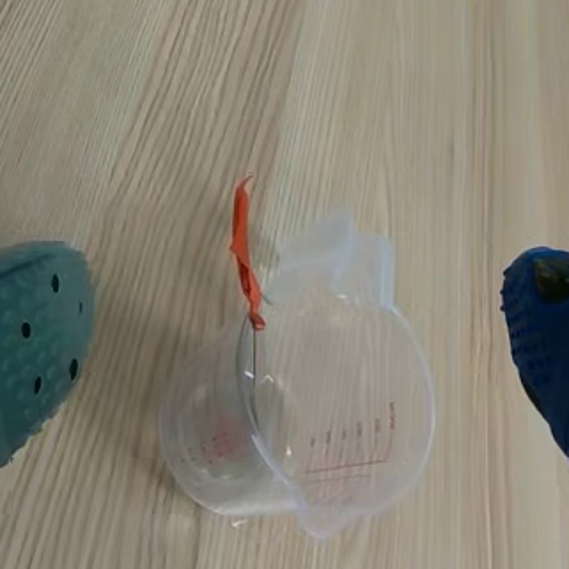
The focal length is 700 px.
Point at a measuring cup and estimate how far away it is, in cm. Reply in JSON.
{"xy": [302, 417], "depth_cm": 33.6}
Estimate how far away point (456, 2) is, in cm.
58.5
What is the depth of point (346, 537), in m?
0.34
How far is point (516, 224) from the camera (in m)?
0.53
